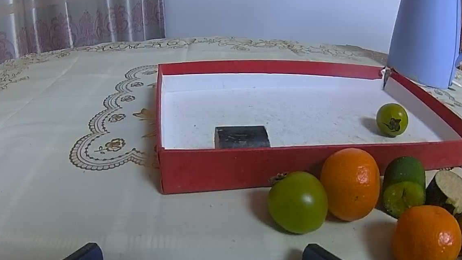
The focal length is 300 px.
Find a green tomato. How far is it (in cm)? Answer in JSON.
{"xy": [298, 199], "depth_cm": 15.5}
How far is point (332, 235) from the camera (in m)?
0.16
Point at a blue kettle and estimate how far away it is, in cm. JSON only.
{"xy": [425, 52], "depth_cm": 42.2}
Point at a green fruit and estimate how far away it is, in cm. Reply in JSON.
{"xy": [404, 177], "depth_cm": 16.5}
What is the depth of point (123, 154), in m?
0.24
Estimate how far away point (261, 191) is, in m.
0.20
